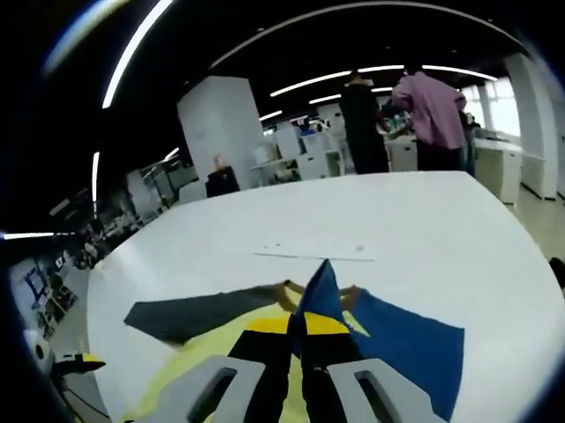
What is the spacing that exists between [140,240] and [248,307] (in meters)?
1.176

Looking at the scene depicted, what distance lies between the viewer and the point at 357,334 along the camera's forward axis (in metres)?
0.204

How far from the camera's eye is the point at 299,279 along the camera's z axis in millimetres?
341

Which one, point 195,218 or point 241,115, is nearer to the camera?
point 195,218

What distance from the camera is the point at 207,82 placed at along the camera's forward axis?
208.0 cm

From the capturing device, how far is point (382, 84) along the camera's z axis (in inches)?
157.31

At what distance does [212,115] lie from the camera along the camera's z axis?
2350 millimetres

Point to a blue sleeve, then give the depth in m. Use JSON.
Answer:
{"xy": [397, 339], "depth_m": 0.175}

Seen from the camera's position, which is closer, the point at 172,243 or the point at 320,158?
the point at 172,243

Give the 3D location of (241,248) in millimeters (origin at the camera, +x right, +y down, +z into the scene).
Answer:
(-143, 58, 511)

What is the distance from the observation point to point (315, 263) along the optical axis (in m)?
0.372

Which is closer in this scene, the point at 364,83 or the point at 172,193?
the point at 364,83

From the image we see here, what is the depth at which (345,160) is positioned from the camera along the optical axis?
202.3 centimetres

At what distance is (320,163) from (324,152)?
13.9cm

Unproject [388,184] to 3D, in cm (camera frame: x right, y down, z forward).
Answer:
(36.8, -16.4, 63.9)

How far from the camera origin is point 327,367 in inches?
2.19

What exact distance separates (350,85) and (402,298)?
186.0 cm

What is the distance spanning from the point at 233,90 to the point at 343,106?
225.0cm
